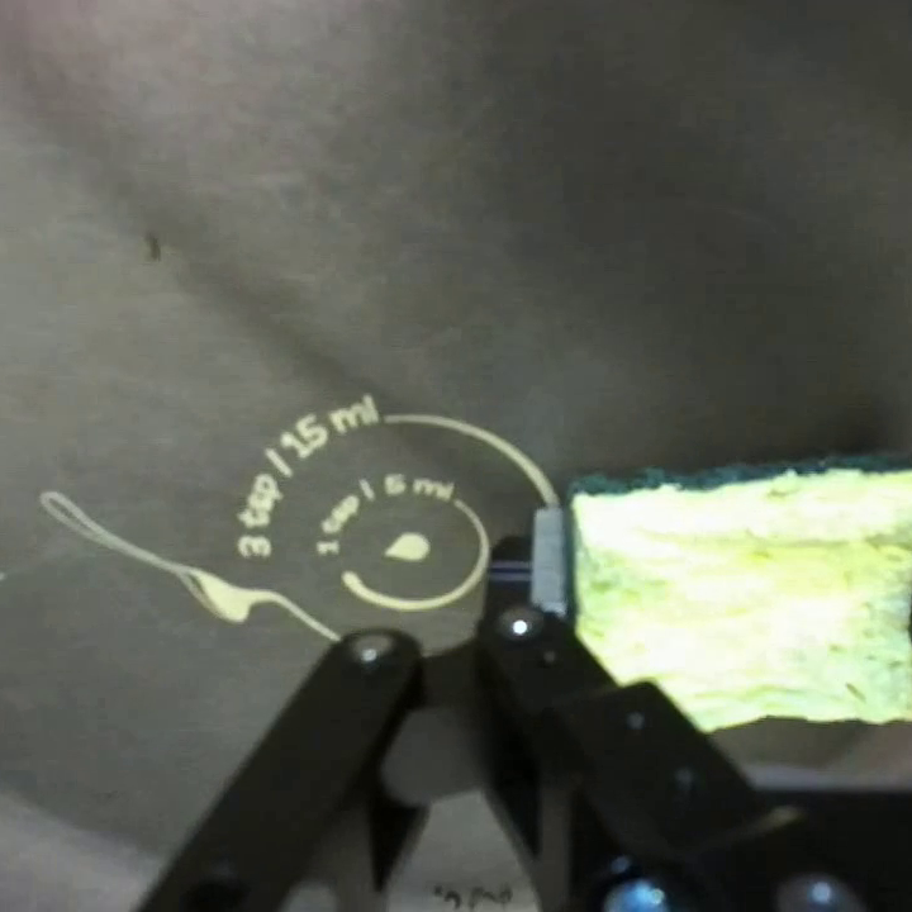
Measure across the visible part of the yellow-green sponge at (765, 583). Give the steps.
Physical span ≈ 4.4 cm
Edge pixels: (760, 471), (773, 718)
Span in pixels = √((773 - 760)² + (718 - 471)²) = 247 px
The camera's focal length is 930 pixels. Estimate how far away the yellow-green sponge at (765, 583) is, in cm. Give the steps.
Depth = focal length × physical span / span in pixels = 930 × 4.4 / 247 = 16.6 cm
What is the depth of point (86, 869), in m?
0.207
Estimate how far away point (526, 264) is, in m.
0.142
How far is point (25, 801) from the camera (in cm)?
20.1
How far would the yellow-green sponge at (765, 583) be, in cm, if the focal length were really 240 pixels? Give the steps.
Depth = focal length × physical span / span in pixels = 240 × 4.4 / 247 = 4.3 cm
